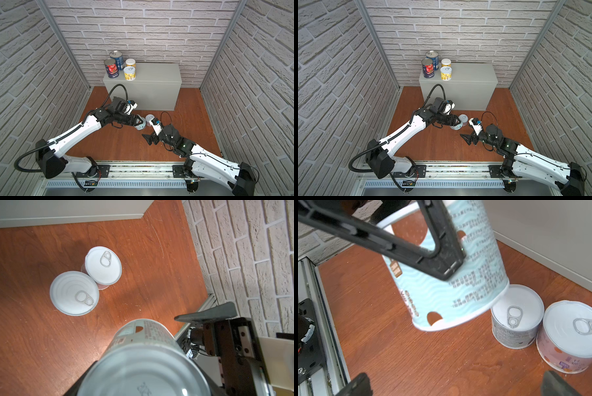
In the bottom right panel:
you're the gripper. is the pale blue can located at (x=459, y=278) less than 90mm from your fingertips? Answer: Yes.
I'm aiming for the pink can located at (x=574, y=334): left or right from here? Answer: Right.
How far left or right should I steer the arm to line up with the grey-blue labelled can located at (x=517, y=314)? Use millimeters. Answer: Right 91mm.
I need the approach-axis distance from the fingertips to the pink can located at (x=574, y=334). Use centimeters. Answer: About 10.8cm.
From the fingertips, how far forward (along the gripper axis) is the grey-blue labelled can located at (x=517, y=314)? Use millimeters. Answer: About 145mm.
